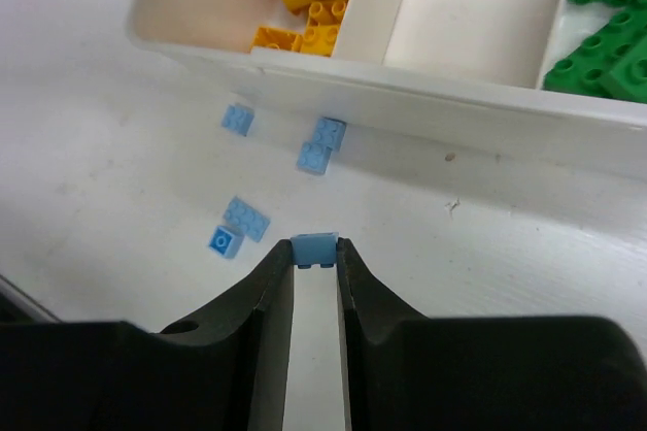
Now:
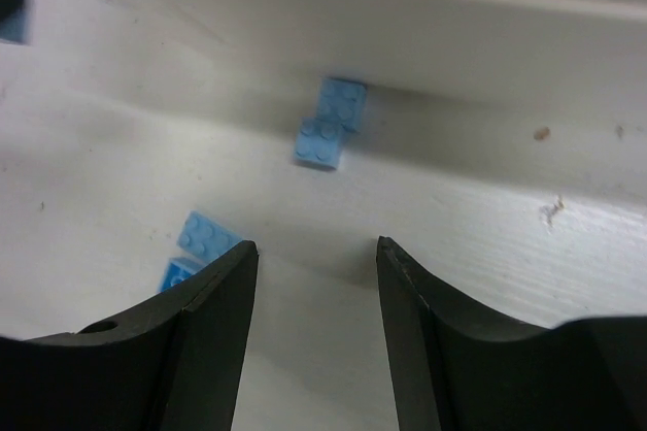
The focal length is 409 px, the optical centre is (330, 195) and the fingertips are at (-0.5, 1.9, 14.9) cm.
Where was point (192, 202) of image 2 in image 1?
[233, 191]
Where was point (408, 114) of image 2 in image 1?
[370, 141]
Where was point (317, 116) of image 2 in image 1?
[312, 140]
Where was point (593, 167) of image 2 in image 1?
[480, 179]
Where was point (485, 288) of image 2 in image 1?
[409, 254]
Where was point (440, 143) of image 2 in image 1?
[388, 160]
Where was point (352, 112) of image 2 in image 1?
[333, 139]
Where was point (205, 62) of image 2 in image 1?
[247, 103]
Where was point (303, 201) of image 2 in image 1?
[301, 194]
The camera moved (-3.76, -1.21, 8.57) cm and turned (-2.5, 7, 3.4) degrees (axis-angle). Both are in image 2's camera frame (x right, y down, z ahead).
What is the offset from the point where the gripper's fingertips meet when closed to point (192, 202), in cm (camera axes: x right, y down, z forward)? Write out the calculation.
Same point in image 1: (233, 191)
Lens distortion: small
Without the rotation = (233, 191) rotated by (2.5, -7, -3.4) degrees = (178, 180)
Disparity in y = 180 - 202 = -22 px
Pixels from centre = 180 - 195 = -15 px
Depth = (focal length * move down - pixels from centre * move ahead) / disparity = (409 * (-1.21) - (-15) * 8.57) / (-22) = (-494.89 - (-128.55)) / (-22) = -366.34 / (-22) = 16.7 cm
Right of the camera = (x - centre x) * depth / focal length = (192 - 330) * 16.7 / 409 = -5.6 cm
Down from the camera = (y - centre y) * depth / focal length = (202 - 195) * 16.7 / 409 = 0.3 cm
From the fingertips = (right, down, depth) - fingertips = (-5.6, 0.3, 16.7) - (-0.5, 1.9, 14.9) = (-5.1, -1.6, 1.8) cm
Between the fingers? no
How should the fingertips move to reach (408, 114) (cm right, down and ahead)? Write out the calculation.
Same point in image 1: (370, 141)
Lens distortion: small
Without the rotation = (370, 141) rotated by (2.5, -7, -3.4) degrees = (316, 122)
Disparity in x = 316 - 408 = -92 px
Pixels from centre = 316 - 330 = -14 px
Depth = (focal length * move right - pixels from centre * move ahead) / disparity = (409 * (-3.76) - (-14) * 8.57) / (-92) = (-1537.84 - (-119.98)) / (-92) = -1417.86 / (-92) = 15.4 cm
Right of the camera = (x - centre x) * depth / focal length = (408 - 330) * 15.4 / 409 = 2.9 cm
Down from the camera = (y - centre y) * depth / focal length = (114 - 195) * 15.4 / 409 = -3.0 cm
From the fingertips = (right, down, depth) - fingertips = (2.9, -3.0, 15.4) - (-0.5, 1.9, 14.9) = (3.4, -4.9, 0.5) cm
Between the fingers? no
